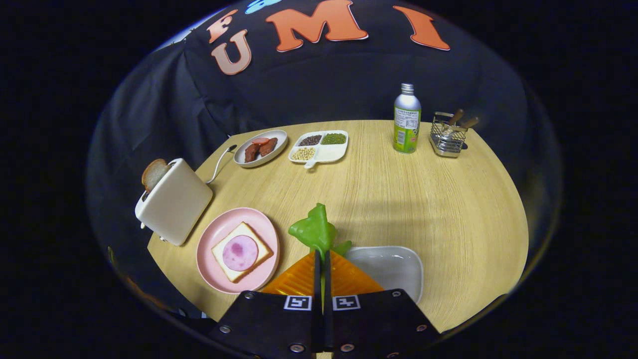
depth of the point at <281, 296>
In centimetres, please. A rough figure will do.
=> ~6 cm
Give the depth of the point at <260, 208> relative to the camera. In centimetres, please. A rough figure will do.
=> ~34 cm
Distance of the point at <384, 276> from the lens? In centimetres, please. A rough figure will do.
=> ~18 cm
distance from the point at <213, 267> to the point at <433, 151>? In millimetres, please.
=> ~580 mm
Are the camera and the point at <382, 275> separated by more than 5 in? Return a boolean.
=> true
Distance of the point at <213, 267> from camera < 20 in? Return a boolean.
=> true
